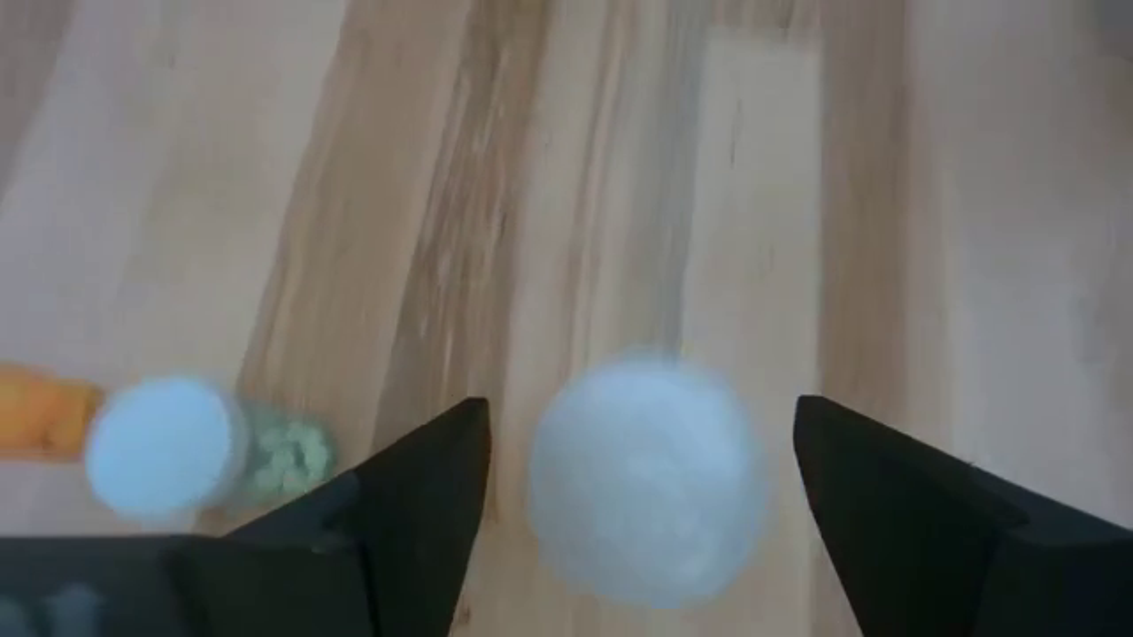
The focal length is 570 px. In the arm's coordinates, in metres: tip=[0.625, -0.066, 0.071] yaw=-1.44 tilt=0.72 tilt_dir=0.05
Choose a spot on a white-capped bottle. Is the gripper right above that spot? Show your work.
White-capped bottle: pixel (647, 478)
Where the gripper would land: (624, 418)
Gap right in the image ≈ 0.004 m
Gap up in the image ≈ -0.012 m
Image right, in the arm's axes = (cos(yaw), sin(yaw)) = (cos(-1.44), sin(-1.44)) = (0.130, -0.991)
Image up, in the arm's axes = (-sin(yaw), cos(yaw)) = (0.991, 0.130)
Move = gap right × image right + gap up × image up = 0.004 × (0.130, -0.991) + (-0.012) × (0.991, 0.130) = (-0.011, -0.006) m
Target = tip + move = (0.625, -0.066) + (-0.011, -0.006) = (0.614, -0.072) m
Length of the move = √((-0.011)² + (-0.006)²) = 0.013 m
Lined up (within 0.02 m)? 0.013 < 0.02, so yes
